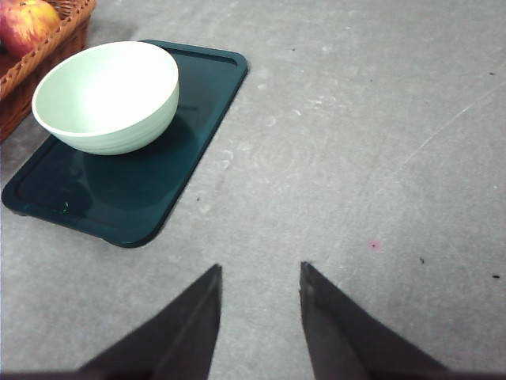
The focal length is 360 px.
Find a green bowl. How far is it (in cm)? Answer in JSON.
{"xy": [109, 95], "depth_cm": 38.4}
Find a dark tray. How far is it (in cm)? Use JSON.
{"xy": [194, 142], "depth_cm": 36.2}
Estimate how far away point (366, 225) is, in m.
0.301
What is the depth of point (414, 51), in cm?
43.0
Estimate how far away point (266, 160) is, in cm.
34.9
